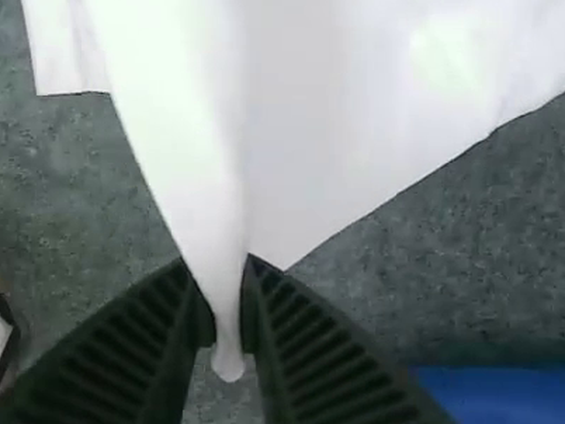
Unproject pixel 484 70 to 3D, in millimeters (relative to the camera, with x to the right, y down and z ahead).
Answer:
(65, -46, 206)

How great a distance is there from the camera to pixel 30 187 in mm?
224

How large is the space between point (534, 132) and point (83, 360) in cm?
19.4

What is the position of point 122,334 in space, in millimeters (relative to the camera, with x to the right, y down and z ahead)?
(-26, 20, 104)

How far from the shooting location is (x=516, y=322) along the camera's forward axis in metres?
0.279

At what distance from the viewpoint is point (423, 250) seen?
25.7 cm

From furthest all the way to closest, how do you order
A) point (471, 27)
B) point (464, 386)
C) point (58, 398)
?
point (464, 386) > point (471, 27) > point (58, 398)

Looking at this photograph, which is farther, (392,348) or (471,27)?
(392,348)

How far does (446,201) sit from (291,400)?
6.64 inches

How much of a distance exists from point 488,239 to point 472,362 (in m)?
0.061

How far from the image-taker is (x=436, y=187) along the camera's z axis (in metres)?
0.243

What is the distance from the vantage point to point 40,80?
8.14 inches

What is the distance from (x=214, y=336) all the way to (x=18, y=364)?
0.166 m

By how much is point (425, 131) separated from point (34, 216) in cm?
14.2

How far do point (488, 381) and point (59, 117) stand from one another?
189mm

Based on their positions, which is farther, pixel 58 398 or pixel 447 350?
pixel 447 350

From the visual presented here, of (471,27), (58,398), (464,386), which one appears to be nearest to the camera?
(58,398)

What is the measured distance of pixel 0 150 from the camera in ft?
0.711

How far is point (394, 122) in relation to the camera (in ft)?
0.702

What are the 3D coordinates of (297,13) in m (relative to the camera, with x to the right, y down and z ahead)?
(0.005, -0.061, 0.191)

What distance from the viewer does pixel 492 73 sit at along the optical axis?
0.207 metres

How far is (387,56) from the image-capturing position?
202 millimetres

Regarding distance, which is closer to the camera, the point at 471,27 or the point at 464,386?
the point at 471,27
